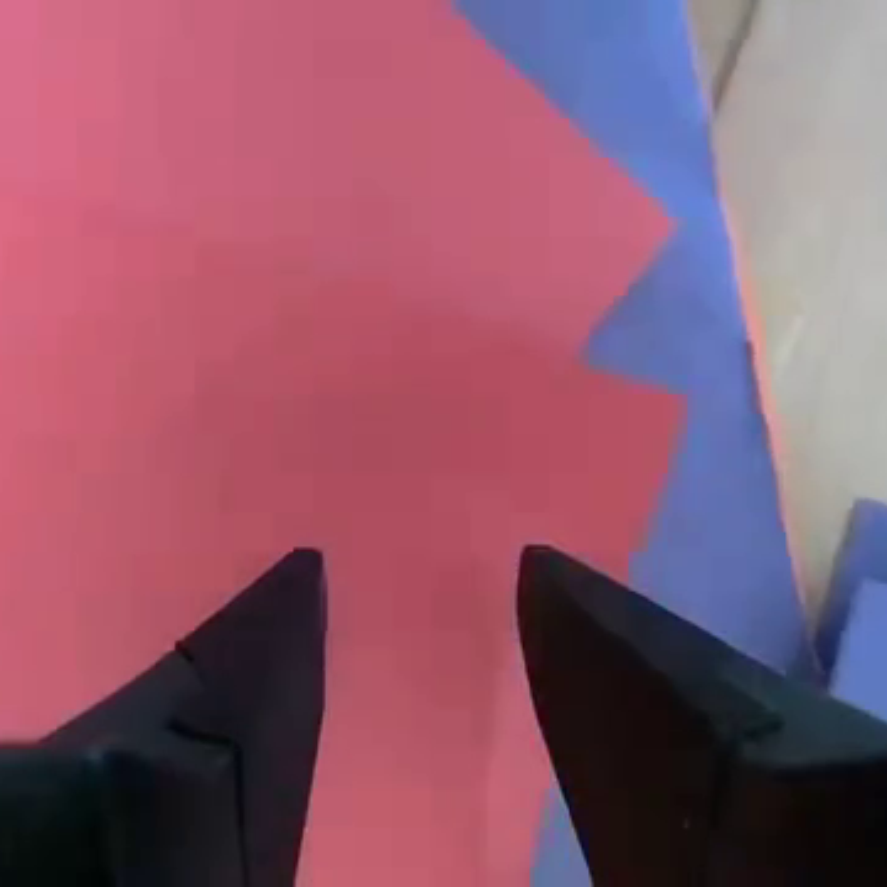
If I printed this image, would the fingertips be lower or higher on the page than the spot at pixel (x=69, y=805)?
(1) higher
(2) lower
1
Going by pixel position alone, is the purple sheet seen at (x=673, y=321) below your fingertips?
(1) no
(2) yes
1
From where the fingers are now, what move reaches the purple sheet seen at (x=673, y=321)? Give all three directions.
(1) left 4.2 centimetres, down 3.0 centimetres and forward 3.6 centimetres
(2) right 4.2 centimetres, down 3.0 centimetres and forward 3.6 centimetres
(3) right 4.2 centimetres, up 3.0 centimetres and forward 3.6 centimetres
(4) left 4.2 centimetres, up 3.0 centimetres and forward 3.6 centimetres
3
